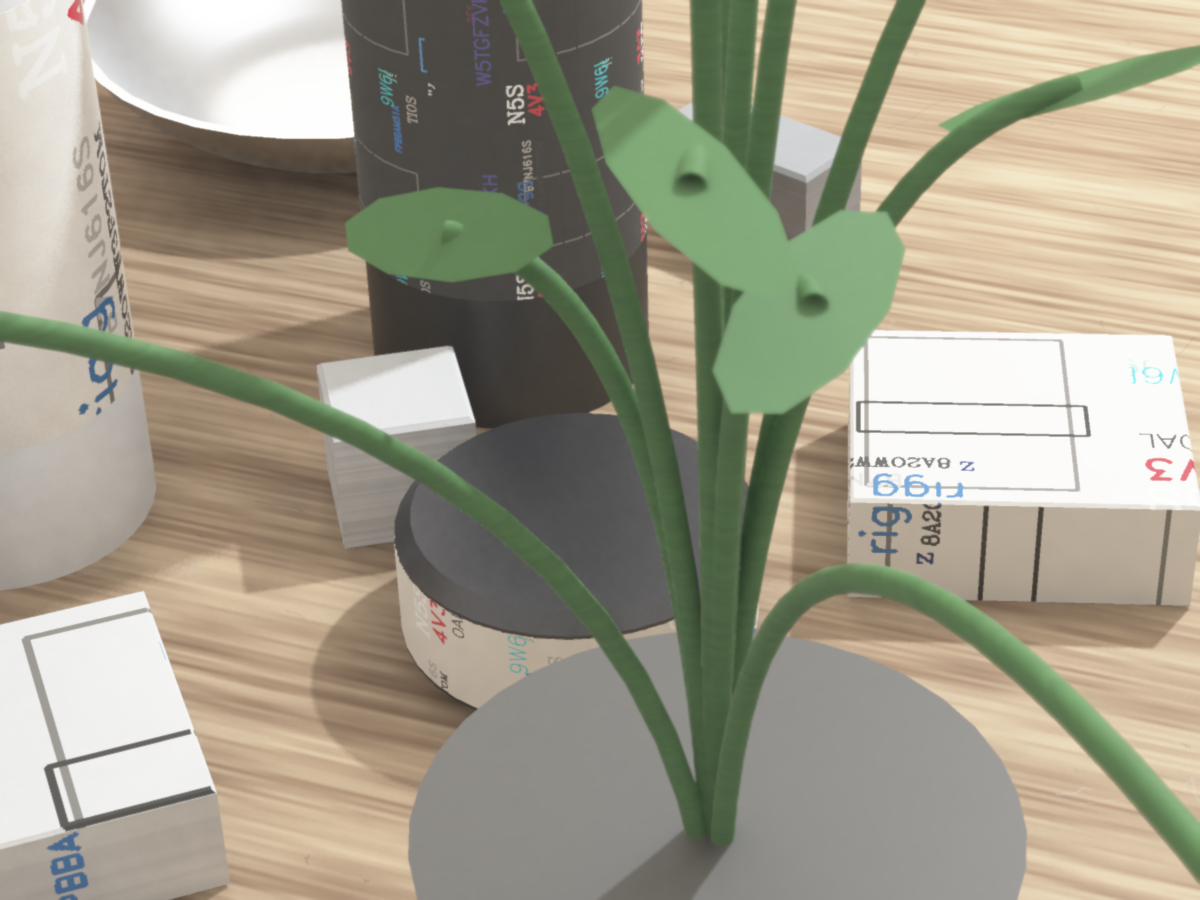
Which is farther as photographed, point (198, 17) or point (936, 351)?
point (198, 17)

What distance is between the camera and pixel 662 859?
0.445m

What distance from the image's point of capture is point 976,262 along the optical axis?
77.3 cm

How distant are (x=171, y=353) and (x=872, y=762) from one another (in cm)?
16.2

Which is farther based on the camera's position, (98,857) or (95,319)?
(95,319)

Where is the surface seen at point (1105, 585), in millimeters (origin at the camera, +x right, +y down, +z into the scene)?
(120, 32, 640)

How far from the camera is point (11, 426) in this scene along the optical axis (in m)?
0.635

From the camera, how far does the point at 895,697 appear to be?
1.563 feet

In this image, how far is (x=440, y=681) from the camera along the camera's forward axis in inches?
24.30

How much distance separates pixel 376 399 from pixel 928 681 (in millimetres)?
152

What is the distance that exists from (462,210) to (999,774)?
142 mm

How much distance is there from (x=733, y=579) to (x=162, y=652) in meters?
0.221

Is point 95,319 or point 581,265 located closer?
point 95,319

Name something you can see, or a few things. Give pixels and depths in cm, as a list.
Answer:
- cube [401, 408]: 65.9 cm

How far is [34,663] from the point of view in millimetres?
594

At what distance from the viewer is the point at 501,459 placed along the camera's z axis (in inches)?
25.18

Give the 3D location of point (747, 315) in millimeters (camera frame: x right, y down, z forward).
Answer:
(18, -16, 323)

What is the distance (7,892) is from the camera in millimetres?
554
